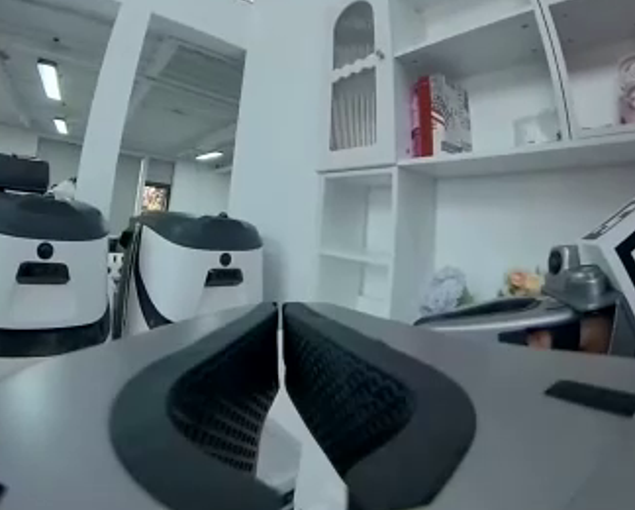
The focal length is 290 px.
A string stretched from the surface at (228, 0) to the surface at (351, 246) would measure 2.1 metres.
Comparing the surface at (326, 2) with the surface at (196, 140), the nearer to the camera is the surface at (326, 2).
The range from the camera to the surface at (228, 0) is 1.6 metres.
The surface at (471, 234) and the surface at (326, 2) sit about 1.4 metres from each other.
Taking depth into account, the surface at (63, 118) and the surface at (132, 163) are 2.4 metres apart.
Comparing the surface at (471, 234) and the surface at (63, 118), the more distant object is the surface at (63, 118).
